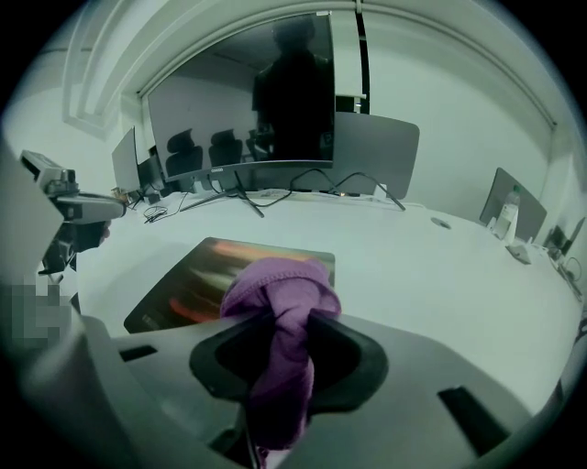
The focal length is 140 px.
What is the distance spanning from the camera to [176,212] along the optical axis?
390 millimetres

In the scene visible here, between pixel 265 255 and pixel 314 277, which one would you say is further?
pixel 265 255

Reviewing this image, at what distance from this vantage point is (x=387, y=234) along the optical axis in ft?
0.799

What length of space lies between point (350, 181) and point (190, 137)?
501 millimetres

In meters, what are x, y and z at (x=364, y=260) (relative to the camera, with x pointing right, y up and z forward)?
(0.103, -0.031, 0.187)

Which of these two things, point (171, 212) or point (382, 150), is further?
point (171, 212)

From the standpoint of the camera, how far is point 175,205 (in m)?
0.455

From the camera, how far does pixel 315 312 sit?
0.090 metres

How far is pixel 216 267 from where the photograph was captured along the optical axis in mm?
180

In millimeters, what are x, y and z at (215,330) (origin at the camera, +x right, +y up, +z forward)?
(-42, -48, 60)

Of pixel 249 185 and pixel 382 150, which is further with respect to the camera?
pixel 249 185

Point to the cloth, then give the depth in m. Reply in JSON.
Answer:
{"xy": [274, 298], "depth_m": 0.094}

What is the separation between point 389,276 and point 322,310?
0.124 metres

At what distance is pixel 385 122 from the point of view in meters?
0.268

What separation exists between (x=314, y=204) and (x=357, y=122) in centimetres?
26.4

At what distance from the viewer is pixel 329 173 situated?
39.6 centimetres

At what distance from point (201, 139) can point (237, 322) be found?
0.452 meters

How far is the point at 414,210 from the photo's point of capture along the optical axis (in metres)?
0.350
